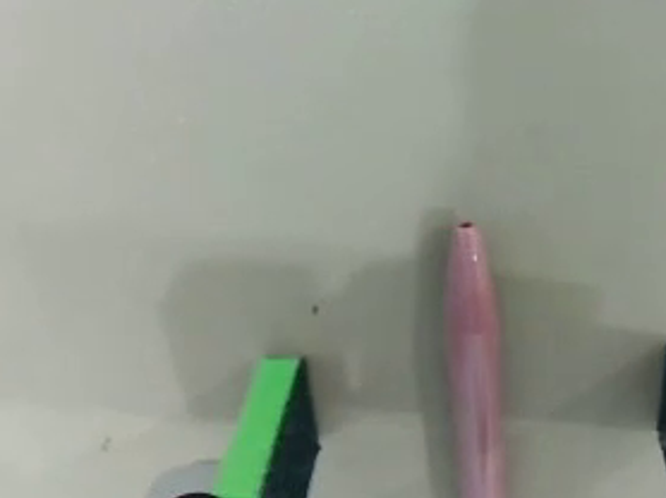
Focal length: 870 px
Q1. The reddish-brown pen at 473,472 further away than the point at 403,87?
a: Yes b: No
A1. a: Yes

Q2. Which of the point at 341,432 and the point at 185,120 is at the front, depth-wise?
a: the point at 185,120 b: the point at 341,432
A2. a: the point at 185,120

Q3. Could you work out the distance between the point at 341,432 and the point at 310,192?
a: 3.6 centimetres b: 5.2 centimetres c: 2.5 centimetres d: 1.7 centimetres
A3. b: 5.2 centimetres

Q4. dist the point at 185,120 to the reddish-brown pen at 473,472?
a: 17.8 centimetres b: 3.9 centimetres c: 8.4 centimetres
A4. c: 8.4 centimetres

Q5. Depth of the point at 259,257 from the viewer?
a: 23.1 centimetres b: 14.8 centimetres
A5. b: 14.8 centimetres

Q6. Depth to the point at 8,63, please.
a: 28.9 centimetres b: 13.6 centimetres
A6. b: 13.6 centimetres

